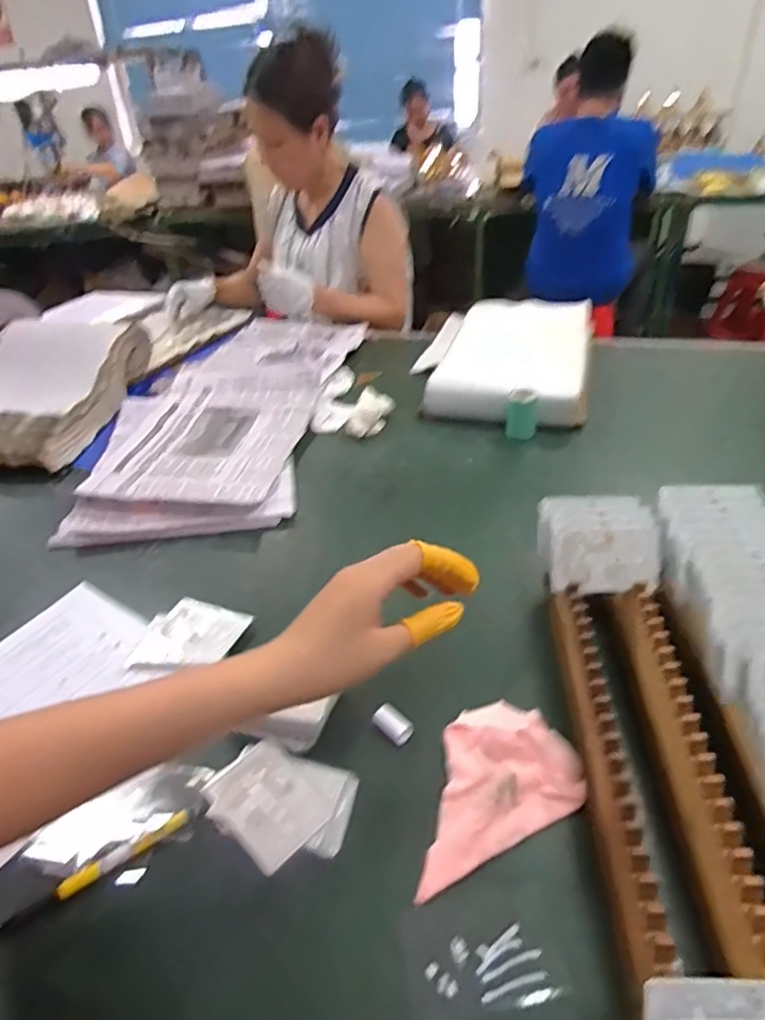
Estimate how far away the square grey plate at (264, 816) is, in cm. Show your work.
Opposite edges: (256, 866), (342, 782)
True size ≈ 8.6 cm
Size in pixels = sqrt((342 - 256)^2 + (866 - 782)^2) = 120 px
Focal length ≈ 590 px
Distance from the camera = focal length * true size / size in pixels = 590 * 8.6 / 120 = 42.3 cm
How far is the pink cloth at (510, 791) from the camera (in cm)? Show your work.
Opposite edges: (413, 900), (587, 794)
True size ≈ 14.6 cm
Size in pixels = sqrt((587 - 413)^2 + (900 - 794)^2) = 204 px
Distance from the camera = focal length * true size / size in pixels = 590 * 14.6 / 204 = 42.2 cm
